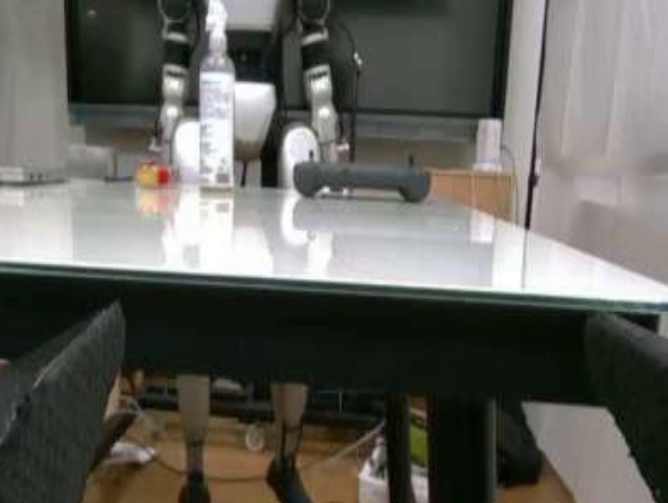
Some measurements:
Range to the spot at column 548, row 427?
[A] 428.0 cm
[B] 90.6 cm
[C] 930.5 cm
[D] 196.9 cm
[D] 196.9 cm

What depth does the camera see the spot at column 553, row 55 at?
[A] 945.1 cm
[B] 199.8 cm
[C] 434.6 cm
[B] 199.8 cm

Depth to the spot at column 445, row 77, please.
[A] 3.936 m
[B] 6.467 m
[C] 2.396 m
[C] 2.396 m

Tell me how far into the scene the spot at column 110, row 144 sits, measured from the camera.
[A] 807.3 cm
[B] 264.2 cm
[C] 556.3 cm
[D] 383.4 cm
[B] 264.2 cm

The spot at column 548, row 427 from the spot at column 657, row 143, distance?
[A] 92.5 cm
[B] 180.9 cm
[A] 92.5 cm

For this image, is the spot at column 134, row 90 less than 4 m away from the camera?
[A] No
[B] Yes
[B] Yes

